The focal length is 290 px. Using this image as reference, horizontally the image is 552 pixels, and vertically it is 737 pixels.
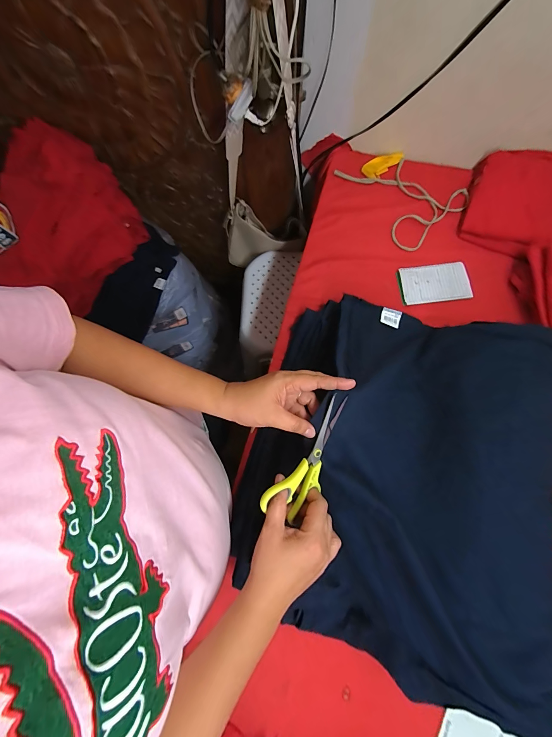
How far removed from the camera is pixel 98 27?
1.630 feet

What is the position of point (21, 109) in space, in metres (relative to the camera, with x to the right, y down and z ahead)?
(-0.610, -0.627, 0.666)

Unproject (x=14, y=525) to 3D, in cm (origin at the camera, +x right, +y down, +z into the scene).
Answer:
(-14.5, 8.6, 17.1)

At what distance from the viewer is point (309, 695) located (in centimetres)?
47.7

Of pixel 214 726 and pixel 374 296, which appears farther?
pixel 374 296

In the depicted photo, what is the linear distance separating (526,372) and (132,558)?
1.639ft

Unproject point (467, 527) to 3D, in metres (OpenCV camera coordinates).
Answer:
(0.254, 0.206, 0.391)

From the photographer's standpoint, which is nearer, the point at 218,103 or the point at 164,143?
the point at 218,103

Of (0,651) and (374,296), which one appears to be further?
(374,296)

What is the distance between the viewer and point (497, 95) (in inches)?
20.55

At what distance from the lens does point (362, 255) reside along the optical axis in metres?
0.615

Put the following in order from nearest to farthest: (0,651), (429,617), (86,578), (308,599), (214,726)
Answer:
(0,651) → (86,578) → (214,726) → (429,617) → (308,599)

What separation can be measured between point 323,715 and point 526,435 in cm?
51.0

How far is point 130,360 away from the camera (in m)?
0.362

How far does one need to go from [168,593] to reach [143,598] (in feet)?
0.087

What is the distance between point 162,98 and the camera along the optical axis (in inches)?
23.65

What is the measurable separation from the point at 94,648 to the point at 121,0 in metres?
0.844

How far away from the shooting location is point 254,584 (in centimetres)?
34.7

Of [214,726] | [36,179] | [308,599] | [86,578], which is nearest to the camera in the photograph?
[86,578]

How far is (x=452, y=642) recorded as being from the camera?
348mm

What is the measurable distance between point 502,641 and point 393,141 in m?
0.901

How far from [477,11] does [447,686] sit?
94.9 centimetres

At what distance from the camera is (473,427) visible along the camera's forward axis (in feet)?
1.332
